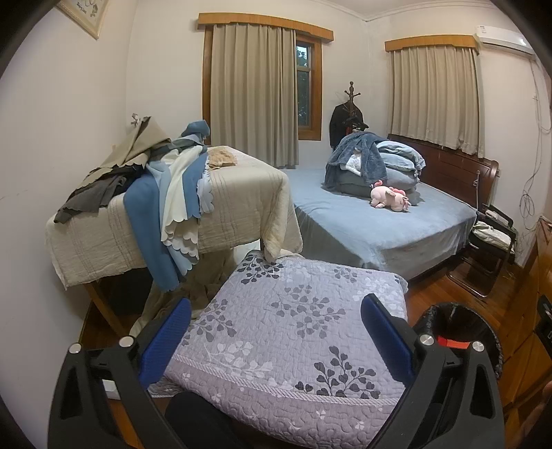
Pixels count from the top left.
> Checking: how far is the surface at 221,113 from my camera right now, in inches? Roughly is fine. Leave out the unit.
85
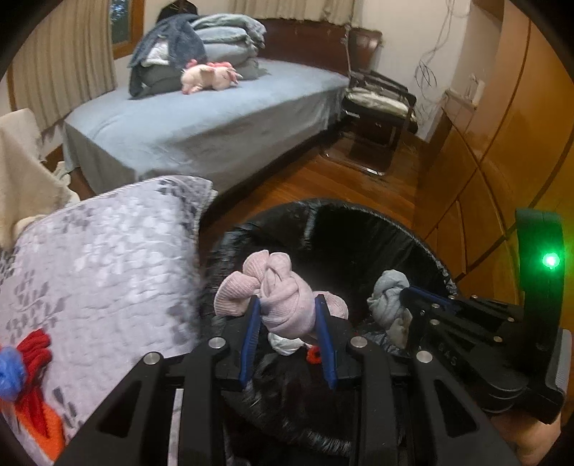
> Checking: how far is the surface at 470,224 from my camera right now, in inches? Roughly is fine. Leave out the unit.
18
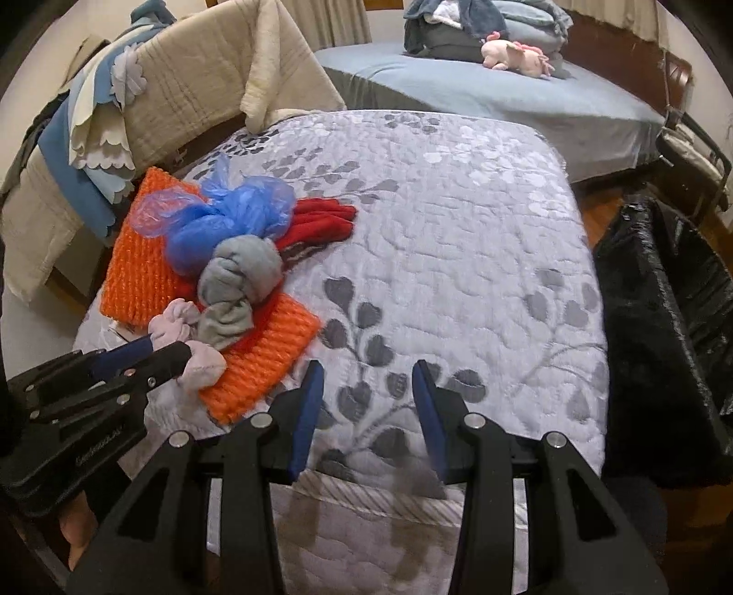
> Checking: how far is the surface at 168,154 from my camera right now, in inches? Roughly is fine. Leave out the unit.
17
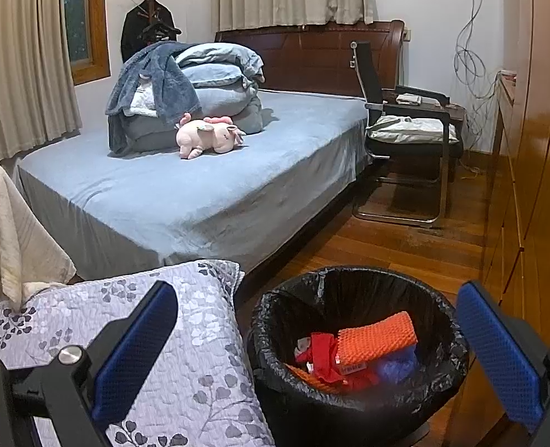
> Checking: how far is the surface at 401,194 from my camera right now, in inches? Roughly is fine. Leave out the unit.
77
